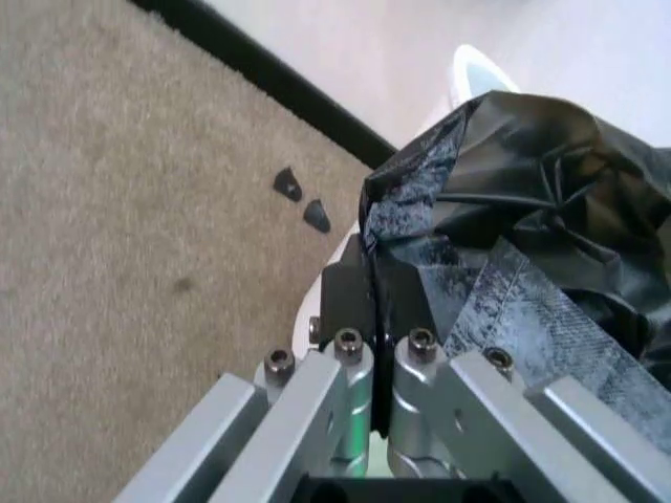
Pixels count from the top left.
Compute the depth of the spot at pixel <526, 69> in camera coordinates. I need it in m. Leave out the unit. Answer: 0.55
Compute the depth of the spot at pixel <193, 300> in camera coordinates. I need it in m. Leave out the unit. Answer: 0.33
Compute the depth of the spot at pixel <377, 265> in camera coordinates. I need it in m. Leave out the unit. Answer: 0.12
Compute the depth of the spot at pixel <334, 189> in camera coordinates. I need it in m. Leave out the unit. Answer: 0.56
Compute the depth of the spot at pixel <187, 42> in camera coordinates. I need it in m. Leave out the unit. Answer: 0.50
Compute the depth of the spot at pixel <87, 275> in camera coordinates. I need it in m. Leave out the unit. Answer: 0.28
